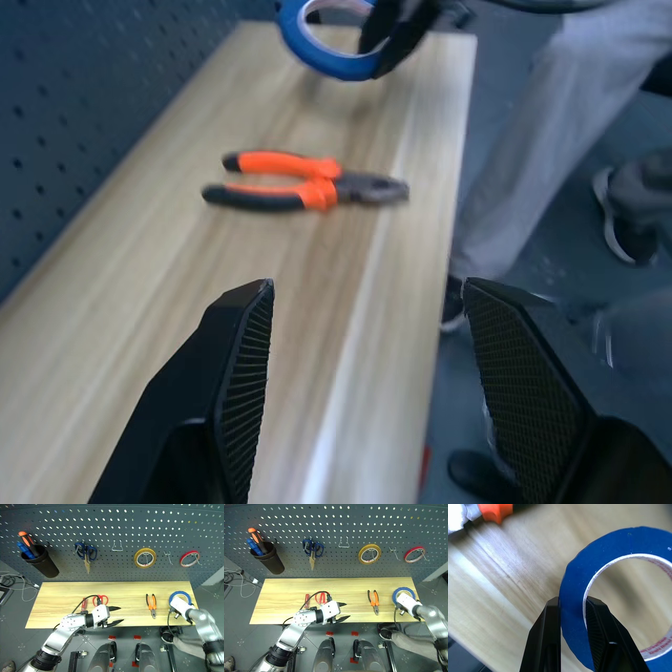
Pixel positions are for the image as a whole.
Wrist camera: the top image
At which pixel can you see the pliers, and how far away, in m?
[303,189], 0.293 m

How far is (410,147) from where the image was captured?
1.129ft

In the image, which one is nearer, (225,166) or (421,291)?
(421,291)

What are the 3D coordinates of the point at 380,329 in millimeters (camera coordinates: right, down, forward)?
(27, 46, 250)

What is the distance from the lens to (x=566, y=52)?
2.215ft

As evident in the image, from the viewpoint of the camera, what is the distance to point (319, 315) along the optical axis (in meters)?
0.257

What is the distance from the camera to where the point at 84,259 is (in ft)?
0.981

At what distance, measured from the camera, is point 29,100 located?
0.275 metres

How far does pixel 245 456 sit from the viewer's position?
72mm

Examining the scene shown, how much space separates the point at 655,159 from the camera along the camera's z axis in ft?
3.070

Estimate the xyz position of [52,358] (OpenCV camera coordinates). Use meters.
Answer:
(-0.175, 0.066, 0.255)

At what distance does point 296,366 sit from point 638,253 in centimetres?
111.2

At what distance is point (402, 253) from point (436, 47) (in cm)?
27.2

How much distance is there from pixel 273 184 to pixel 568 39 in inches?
24.61

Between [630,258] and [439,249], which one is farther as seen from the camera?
[630,258]

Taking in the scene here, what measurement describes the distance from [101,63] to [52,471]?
28.7 centimetres

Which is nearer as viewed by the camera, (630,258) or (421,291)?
(421,291)

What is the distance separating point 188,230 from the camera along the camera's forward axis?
12.10 inches
